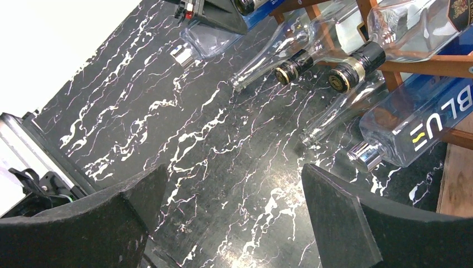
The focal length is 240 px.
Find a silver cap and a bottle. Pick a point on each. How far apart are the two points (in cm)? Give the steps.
Silver cap: at (363, 154), depth ≈ 28.4 cm
Bottle: at (404, 125), depth ≈ 26.7 cm
Difference in the image plane ≈ 5.0 cm
Depth difference = 28.4 − 26.7 = 1.7 cm
Straight-line distance = √(difference in the image plane² + depth difference²) = √(5.0² + 1.7²) = 5.3 cm
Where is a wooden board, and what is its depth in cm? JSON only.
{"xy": [455, 198], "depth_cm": 38.0}
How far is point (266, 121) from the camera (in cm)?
48.3
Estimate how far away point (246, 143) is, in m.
0.476
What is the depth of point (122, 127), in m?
0.534
